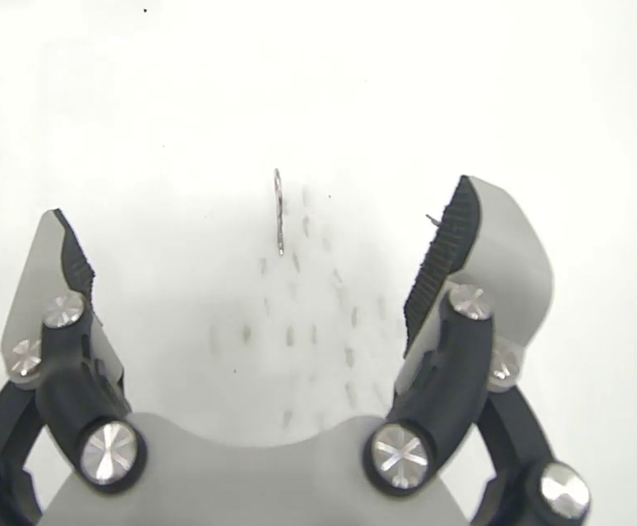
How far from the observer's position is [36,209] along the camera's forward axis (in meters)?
0.152

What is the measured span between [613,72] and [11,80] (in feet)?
1.031

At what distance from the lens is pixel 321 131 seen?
178 millimetres

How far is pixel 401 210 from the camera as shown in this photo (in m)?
0.179

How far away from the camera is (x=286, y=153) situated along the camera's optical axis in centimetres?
17.4

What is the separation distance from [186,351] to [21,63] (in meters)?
0.163

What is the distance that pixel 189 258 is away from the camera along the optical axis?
0.161 m

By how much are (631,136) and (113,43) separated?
0.266 m

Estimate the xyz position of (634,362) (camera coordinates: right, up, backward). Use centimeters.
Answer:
(13.4, -4.1, -19.2)

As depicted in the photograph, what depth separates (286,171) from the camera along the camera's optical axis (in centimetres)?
17.2

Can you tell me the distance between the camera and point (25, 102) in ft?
0.511

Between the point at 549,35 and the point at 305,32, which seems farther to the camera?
the point at 549,35

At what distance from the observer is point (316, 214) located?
0.564ft

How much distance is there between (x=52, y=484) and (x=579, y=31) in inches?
12.38

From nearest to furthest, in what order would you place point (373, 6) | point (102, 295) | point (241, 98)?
point (102, 295)
point (241, 98)
point (373, 6)

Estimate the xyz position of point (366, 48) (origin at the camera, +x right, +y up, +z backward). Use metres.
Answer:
(0.027, 0.108, -0.189)

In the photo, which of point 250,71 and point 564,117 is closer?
point 250,71
